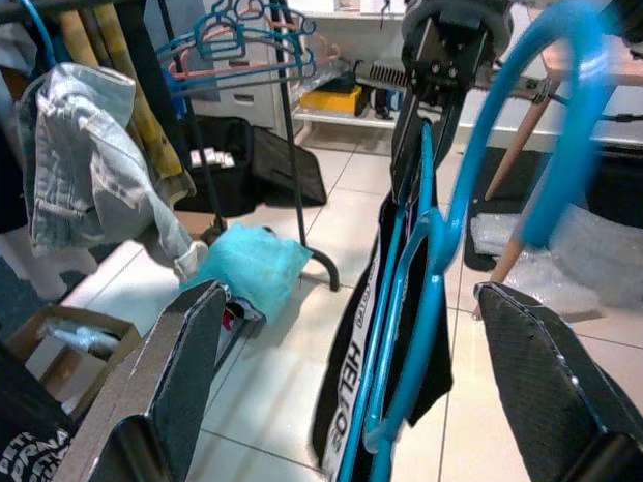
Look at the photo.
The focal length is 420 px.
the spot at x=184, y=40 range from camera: 0.743 m
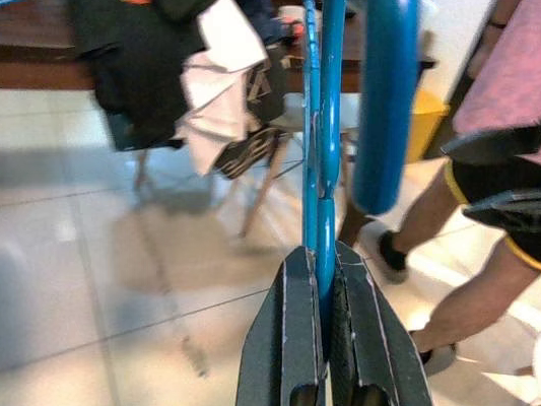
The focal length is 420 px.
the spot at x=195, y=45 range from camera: 0.583 m
